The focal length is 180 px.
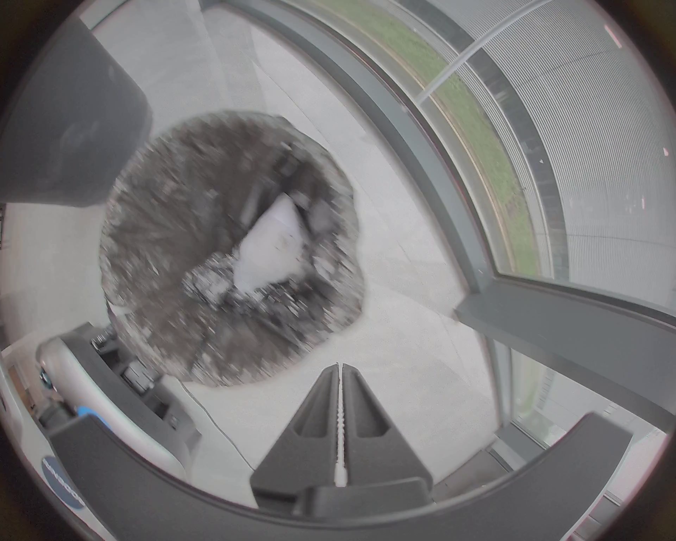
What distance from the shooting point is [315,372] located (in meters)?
0.407
